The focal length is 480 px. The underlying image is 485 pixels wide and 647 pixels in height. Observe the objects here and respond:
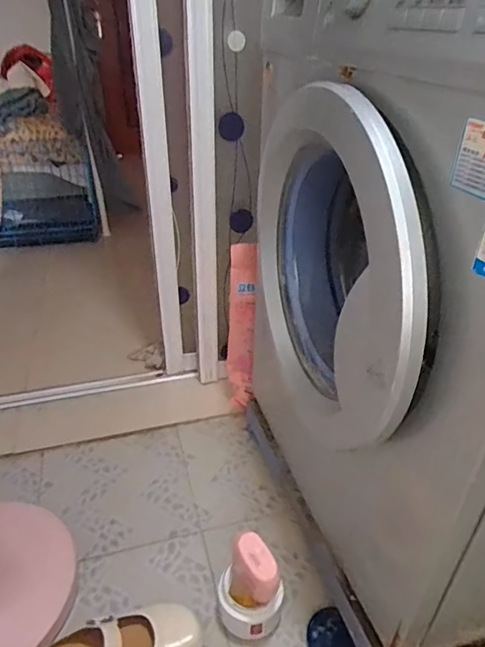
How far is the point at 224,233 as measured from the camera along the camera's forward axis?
109.6cm

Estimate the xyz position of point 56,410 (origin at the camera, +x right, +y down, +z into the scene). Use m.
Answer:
(-0.457, 0.214, 1.168)

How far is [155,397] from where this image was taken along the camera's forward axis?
126.0cm

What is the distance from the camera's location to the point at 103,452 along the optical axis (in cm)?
105.7

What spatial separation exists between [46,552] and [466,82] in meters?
0.88

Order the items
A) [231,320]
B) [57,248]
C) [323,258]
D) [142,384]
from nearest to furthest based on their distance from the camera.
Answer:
[323,258], [231,320], [142,384], [57,248]

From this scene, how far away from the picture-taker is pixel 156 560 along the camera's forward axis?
0.85 meters

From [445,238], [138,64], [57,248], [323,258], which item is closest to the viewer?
[445,238]

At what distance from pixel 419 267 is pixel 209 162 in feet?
2.34

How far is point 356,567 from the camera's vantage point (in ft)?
2.27

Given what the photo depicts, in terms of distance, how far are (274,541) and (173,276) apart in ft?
2.11

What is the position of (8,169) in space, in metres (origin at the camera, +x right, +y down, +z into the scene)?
(-1.008, -0.664, 2.053)

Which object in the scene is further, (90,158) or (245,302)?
(90,158)

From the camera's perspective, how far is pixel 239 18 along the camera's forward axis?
91.8 cm

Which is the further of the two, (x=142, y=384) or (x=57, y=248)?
(x=57, y=248)

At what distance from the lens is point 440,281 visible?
42.4cm

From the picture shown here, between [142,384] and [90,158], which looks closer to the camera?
[142,384]

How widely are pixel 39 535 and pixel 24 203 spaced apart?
156.4 centimetres

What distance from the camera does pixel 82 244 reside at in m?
2.15

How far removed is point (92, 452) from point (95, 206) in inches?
55.76

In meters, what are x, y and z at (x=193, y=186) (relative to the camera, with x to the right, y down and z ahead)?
(-0.106, -0.296, 1.023)

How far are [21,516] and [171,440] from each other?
0.35 metres

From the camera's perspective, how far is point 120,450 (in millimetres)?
1066
